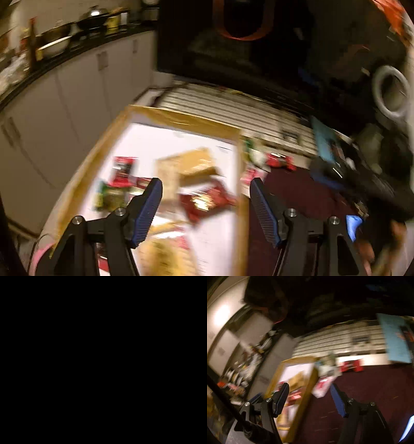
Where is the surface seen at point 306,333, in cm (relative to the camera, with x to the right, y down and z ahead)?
(-2.1, -16.4, 40.9)

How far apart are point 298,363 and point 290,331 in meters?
0.205

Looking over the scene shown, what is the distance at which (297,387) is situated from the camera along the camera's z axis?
11.06 inches

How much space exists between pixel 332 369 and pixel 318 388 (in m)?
0.073

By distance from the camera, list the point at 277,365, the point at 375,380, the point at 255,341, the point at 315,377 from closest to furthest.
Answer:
the point at 375,380, the point at 315,377, the point at 277,365, the point at 255,341

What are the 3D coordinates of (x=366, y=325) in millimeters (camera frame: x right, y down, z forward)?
(193, -131, 200)

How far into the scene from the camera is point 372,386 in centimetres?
14.5

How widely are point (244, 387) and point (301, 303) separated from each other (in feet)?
3.855

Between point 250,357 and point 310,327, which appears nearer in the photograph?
point 310,327

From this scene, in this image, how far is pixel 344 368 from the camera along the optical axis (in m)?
0.219

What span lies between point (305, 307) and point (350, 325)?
18.5cm

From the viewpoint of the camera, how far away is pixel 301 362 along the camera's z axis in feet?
1.170

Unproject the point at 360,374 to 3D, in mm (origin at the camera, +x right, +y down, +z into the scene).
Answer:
(137, 29, 184)

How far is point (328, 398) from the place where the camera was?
0.207 metres

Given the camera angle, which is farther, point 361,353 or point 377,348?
point 361,353

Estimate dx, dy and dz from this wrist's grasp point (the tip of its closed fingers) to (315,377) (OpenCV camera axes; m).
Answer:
(0.018, 0.011, 0.127)

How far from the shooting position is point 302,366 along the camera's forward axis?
35.6 cm

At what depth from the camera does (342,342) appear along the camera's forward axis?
24.9cm

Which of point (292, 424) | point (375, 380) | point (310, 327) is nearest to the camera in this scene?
point (375, 380)

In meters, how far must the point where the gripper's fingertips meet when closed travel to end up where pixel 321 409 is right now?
0.121

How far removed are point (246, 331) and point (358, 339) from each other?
1.699m

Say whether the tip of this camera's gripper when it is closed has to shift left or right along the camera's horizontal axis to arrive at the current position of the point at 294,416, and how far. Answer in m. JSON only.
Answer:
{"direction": "left", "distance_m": 0.045}

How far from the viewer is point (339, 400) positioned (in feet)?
0.251

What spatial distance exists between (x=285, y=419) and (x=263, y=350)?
1014mm

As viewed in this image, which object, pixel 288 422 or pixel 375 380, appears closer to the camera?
pixel 375 380

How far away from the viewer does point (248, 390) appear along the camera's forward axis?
2.517 feet

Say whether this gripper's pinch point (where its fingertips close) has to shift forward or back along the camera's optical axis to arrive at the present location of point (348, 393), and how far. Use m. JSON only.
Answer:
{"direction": "forward", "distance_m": 0.050}
